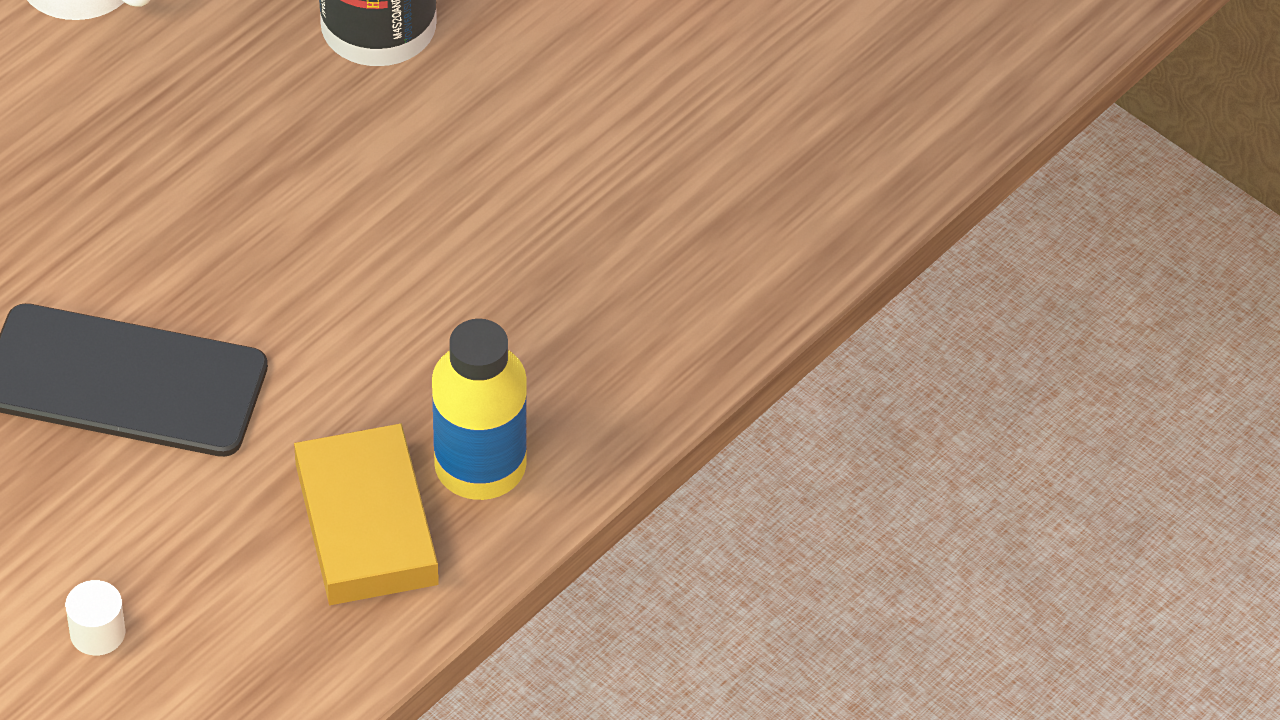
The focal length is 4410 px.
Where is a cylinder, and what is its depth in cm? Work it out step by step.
Pixel: (95, 617)
Edges: (90, 581), (100, 654)
Span in the image = sqrt((100 - 90)^2 + (654 - 581)^2) = 74 px
True span ≈ 3.7 cm
Depth = focal length * true span / span in the image = 4410 * 3.7 / 74 = 220.5 cm
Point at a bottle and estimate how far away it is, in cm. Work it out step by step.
Pixel: (479, 413)
Edges: (433, 409), (526, 409)
Span in the image = 526 - 433 = 93 px
True span ≈ 4.8 cm
Depth = focal length * true span / span in the image = 4410 * 4.8 / 93 = 227.6 cm
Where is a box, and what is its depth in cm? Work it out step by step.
Pixel: (366, 514)
Edges: (311, 526), (421, 500)
Span in the image = sqrt((421 - 311)^2 + (526 - 500)^2) = 113 px
True span ≈ 5.9 cm
Depth = focal length * true span / span in the image = 4410 * 5.9 / 113 = 230.3 cm
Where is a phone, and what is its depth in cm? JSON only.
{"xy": [128, 379], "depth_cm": 234.9}
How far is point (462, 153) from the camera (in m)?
2.457
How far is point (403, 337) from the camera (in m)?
2.380
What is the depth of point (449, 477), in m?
2.311
